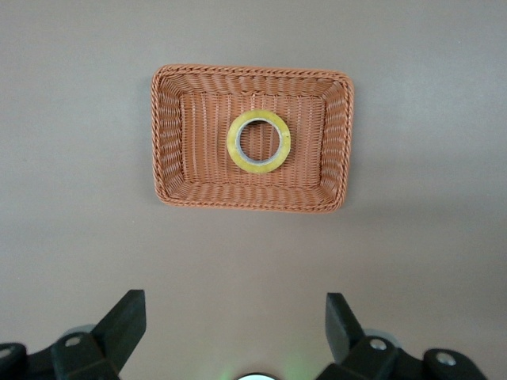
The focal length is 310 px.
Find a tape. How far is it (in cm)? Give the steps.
Position in the image: (259, 166)
Opposite edges: (226, 141), (290, 141)
Size in pixels = 290 - 226 = 64 px
True size ~ 11.2 cm
Distance = focal length * true size / size in pixels = 310 * 11.2 / 64 = 54.2 cm
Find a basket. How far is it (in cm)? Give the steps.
Position in the image: (198, 99)
Opposite edges: (152, 134), (350, 142)
Size in pixels = sqrt((350 - 152)**2 + (142 - 134)**2) = 198 px
True size ~ 34.9 cm
Distance = focal length * true size / size in pixels = 310 * 34.9 / 198 = 54.6 cm
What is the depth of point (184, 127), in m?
0.592
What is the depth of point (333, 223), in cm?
62.3
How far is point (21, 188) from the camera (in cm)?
62.6
